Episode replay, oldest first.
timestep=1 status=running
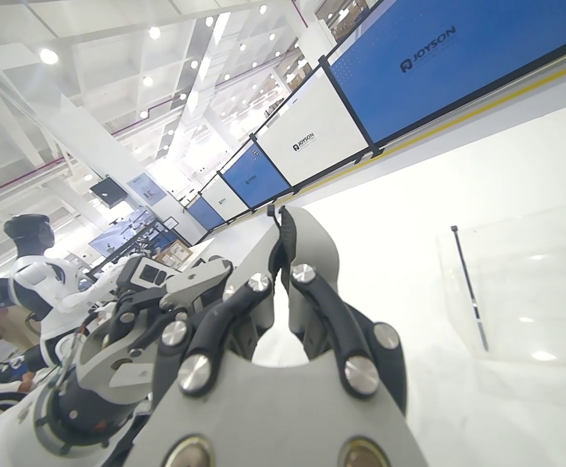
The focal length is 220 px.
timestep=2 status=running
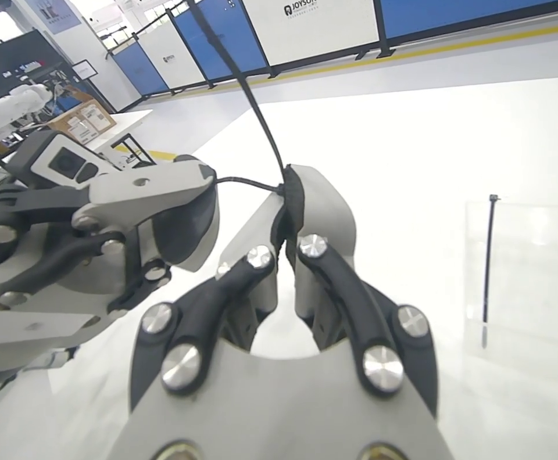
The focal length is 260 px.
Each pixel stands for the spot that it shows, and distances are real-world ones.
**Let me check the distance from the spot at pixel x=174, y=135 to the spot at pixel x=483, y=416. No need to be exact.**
about 9 ft

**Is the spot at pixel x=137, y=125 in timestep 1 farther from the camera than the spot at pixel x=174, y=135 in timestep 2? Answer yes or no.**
yes

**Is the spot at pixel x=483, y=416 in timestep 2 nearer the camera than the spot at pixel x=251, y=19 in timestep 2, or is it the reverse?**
the spot at pixel x=483, y=416 in timestep 2

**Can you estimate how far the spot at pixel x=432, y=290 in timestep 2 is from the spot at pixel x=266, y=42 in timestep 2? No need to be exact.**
about 9 ft

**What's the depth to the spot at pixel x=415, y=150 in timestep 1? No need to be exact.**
about 6 ft

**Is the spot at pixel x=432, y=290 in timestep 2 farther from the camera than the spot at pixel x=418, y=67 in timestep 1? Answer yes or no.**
no

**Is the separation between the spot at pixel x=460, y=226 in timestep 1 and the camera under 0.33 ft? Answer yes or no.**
no

